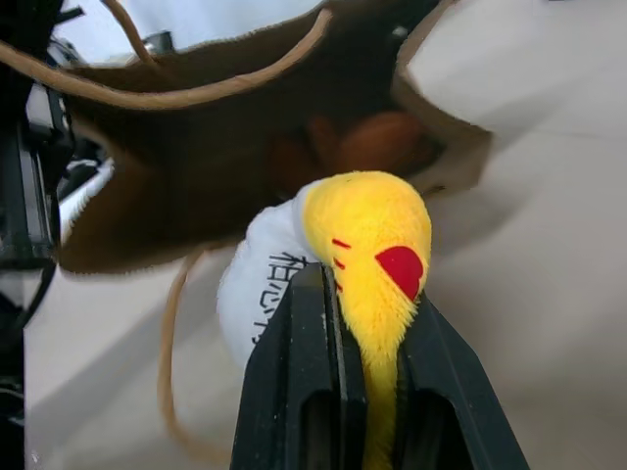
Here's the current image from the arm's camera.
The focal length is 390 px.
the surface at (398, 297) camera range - 0.07 m
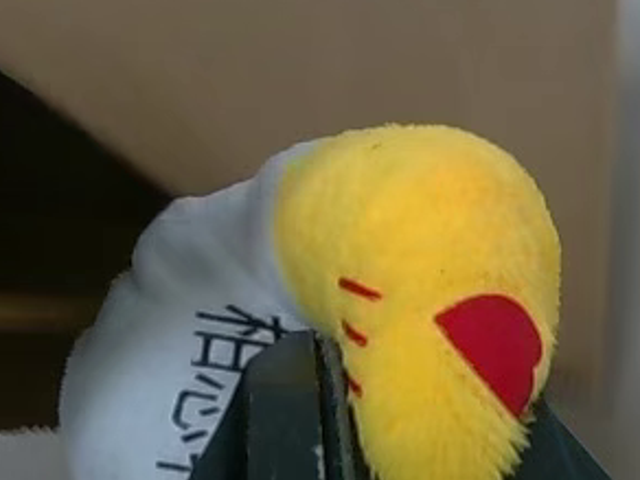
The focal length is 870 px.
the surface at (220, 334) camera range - 0.11 m
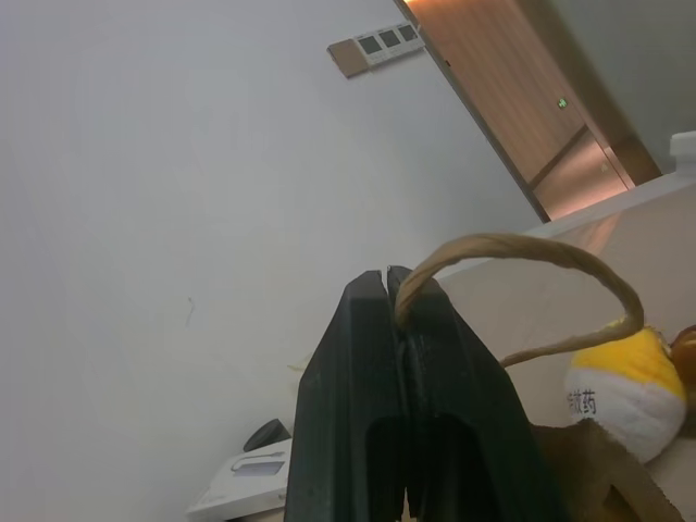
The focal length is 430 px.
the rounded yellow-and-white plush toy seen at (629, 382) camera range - 0.25 m
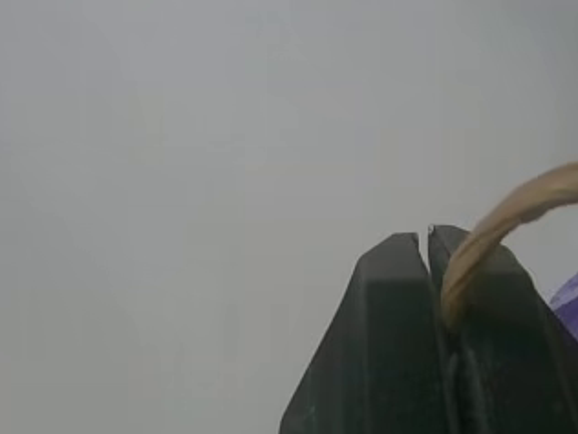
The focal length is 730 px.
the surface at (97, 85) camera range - 0.83 m
